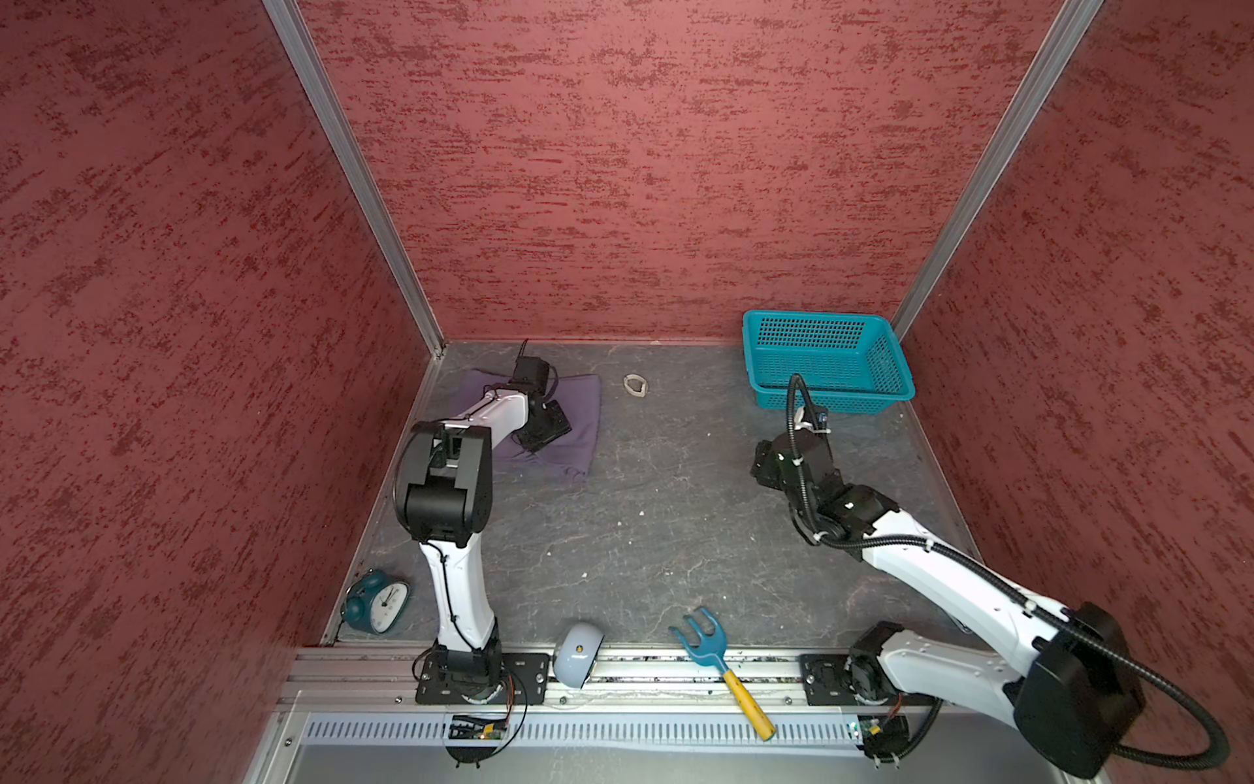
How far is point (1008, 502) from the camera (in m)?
0.869
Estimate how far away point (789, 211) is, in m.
0.977
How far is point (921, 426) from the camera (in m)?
1.143
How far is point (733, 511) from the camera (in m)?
0.952
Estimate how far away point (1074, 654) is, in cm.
40.3
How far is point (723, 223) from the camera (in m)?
0.994
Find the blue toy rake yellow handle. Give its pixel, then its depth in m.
(712, 648), 0.767 m
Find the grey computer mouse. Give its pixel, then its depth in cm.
(577, 652), 69.6 cm
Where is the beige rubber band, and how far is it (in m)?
(641, 393), 1.117 m
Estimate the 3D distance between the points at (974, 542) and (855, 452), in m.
0.279
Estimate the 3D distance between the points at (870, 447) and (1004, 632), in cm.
62.9
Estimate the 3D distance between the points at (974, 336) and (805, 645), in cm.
69.4
